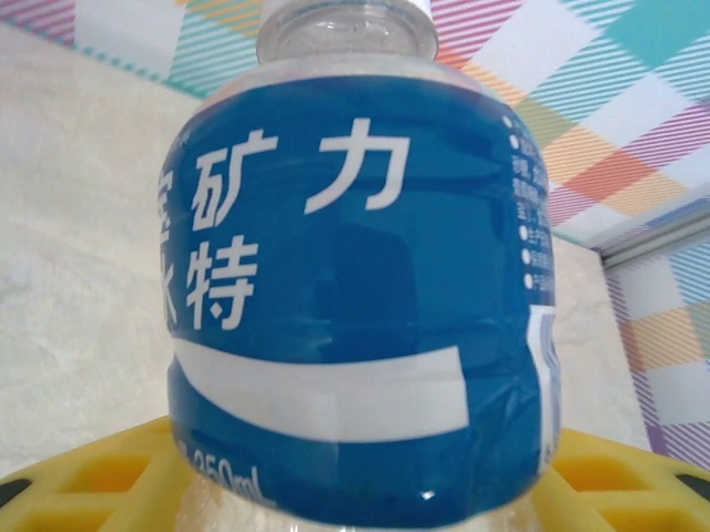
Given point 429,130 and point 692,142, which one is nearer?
point 429,130

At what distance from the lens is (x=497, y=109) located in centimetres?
6.9

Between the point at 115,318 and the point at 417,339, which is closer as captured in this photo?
the point at 417,339

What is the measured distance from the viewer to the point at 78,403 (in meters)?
0.305

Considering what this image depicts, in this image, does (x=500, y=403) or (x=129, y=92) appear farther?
(x=129, y=92)

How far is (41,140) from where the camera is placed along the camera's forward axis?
36.1 centimetres

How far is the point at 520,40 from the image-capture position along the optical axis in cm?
42.2

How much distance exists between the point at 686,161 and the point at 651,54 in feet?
0.725

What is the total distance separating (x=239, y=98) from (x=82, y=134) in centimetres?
39.3

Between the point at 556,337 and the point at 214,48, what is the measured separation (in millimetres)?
562

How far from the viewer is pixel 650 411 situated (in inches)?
27.66

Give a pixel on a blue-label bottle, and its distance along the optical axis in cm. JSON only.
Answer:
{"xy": [355, 299], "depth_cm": 5.6}

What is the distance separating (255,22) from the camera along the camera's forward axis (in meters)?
0.406

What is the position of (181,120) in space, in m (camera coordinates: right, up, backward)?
(-0.169, 0.149, -0.437)

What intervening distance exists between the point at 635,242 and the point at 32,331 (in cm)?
85.9

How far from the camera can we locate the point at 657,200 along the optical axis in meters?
0.661

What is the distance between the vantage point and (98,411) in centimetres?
30.8

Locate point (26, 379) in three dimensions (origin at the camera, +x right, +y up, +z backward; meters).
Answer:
(-0.221, -0.077, -0.295)
